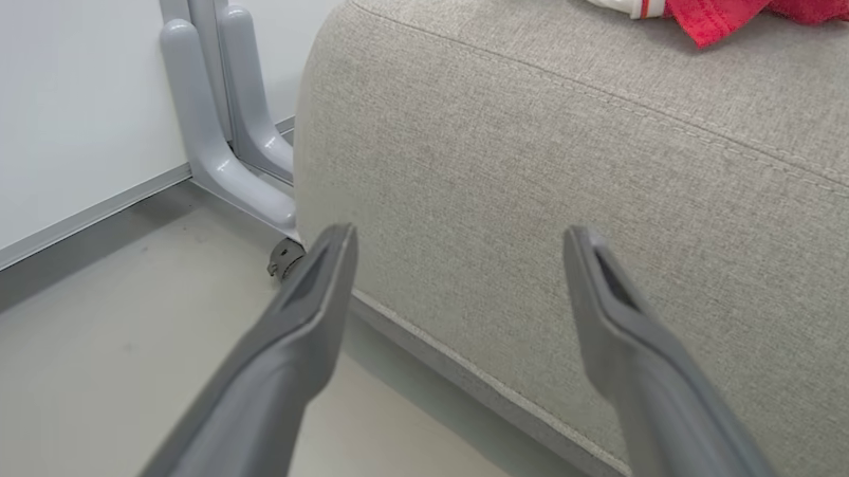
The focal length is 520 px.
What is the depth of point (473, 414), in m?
0.465
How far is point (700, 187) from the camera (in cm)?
23.7
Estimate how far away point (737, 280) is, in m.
0.232
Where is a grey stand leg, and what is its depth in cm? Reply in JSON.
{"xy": [220, 173], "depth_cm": 57.7}
